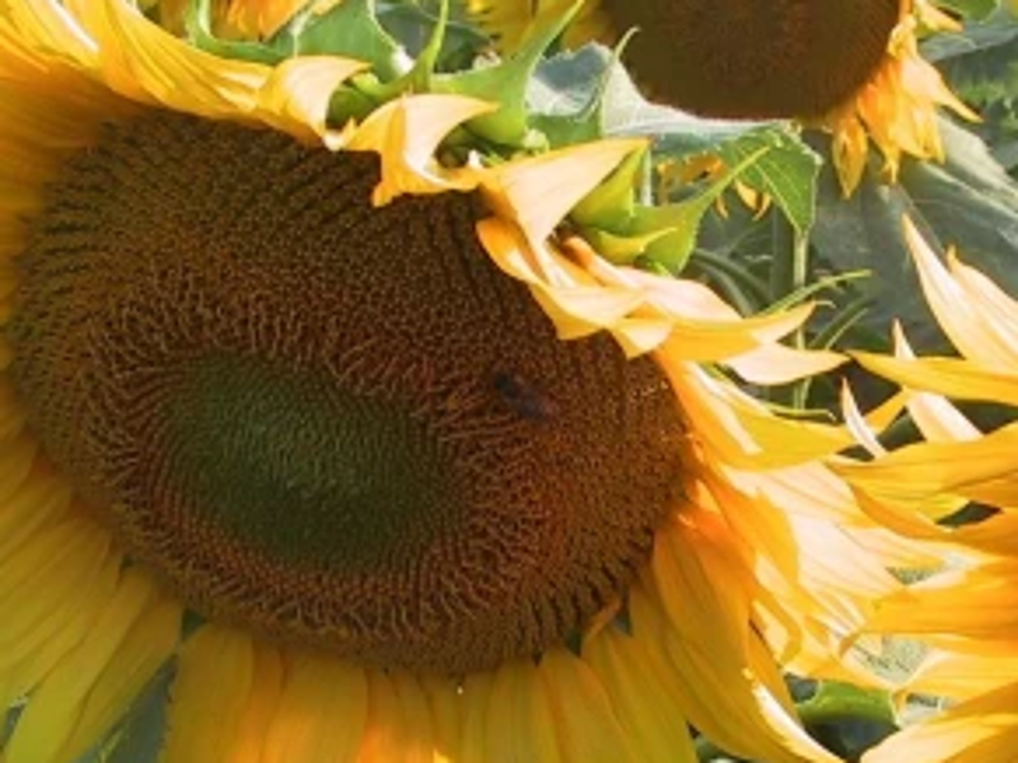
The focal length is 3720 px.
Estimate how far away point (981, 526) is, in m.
0.815
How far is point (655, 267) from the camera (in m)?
0.780
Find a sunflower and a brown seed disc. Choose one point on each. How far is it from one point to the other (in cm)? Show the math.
Sunflower: at (274, 435), depth ≈ 82.4 cm
Brown seed disc: at (330, 404), depth ≈ 82.0 cm
Difference in the image plane ≈ 1.5 cm
Depth difference = 82.4 − 82.0 = 0.4 cm
Distance = √(difference in the image plane² + depth difference²) = √(1.5² + 0.4²) = 1.6 cm
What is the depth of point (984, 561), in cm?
82.1
